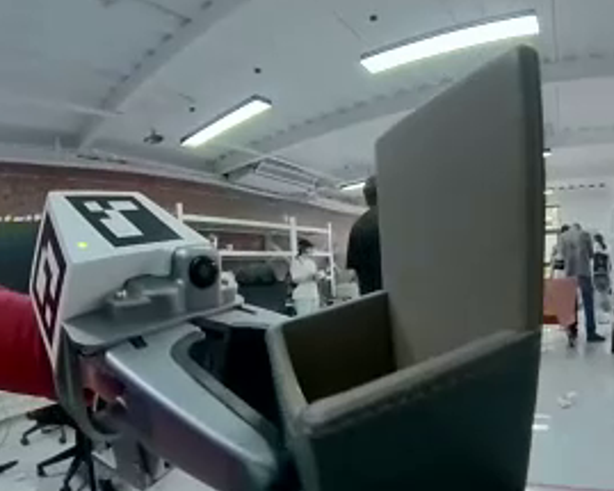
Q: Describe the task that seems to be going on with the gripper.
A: Holding or moving an open box
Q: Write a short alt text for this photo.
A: Gripper with marker cube beside an open grey box in a busy workshop
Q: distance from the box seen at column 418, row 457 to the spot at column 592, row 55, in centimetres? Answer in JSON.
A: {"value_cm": 374.0}
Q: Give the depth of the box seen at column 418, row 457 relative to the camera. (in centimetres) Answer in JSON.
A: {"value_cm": 6.7}
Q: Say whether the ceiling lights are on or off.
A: On
